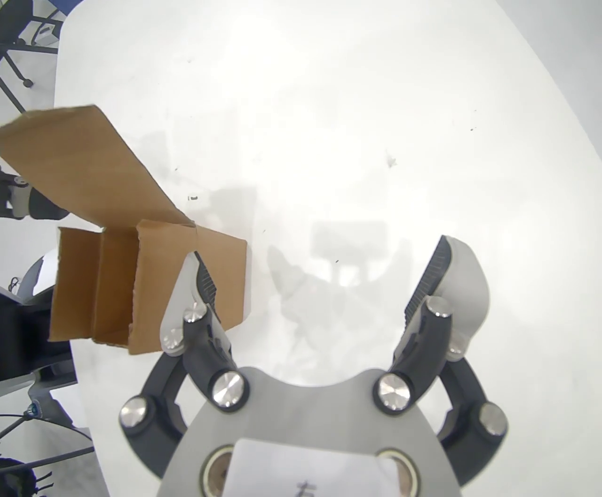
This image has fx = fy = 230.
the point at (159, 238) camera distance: 13.9cm
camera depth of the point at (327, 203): 20.8cm
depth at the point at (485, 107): 19.8cm
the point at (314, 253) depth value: 20.3cm
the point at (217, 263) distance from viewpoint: 17.5cm
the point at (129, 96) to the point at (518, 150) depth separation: 7.9cm
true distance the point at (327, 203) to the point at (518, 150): 16.9cm
